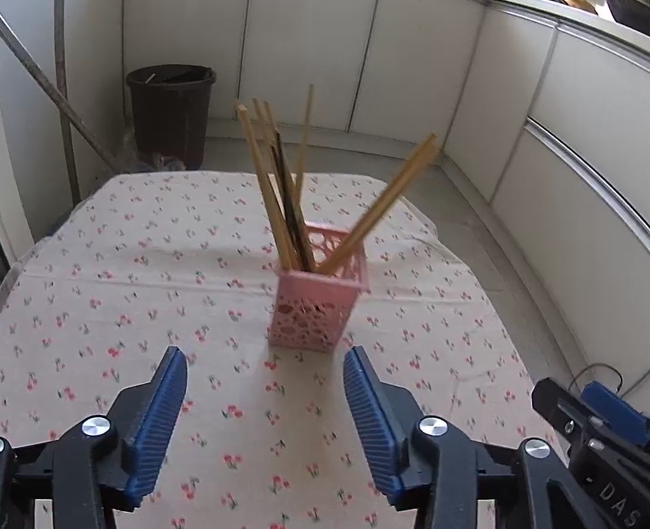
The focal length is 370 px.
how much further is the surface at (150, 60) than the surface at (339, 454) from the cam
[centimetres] 68.1 cm
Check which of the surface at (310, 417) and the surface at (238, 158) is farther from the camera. the surface at (238, 158)
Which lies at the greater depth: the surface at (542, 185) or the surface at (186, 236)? the surface at (542, 185)
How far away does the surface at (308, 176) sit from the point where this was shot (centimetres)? 60.5 cm
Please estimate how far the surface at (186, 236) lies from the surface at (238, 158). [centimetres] 80.4 cm
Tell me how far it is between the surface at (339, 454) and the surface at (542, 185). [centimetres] 92.5 cm
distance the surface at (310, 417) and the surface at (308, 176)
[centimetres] 41.1 cm
